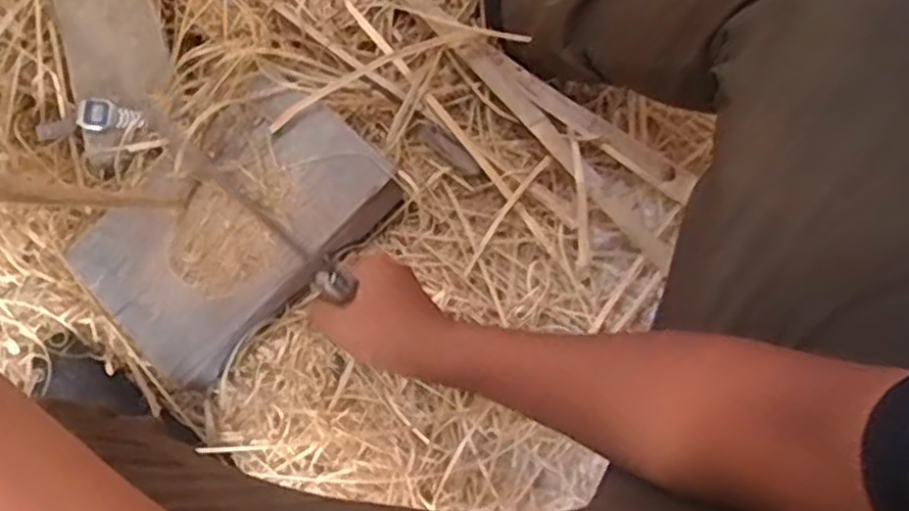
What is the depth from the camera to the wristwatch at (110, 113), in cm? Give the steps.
Edges: (75, 115), (143, 115)
True span parallel to the image plane: about 6.8 cm
Span in the image = 143 - 75 = 68 px
Focal length: about 760 px
Distance from the camera = focal length * true span / span in the image = 760 * 6.8 / 68 = 76.0 cm
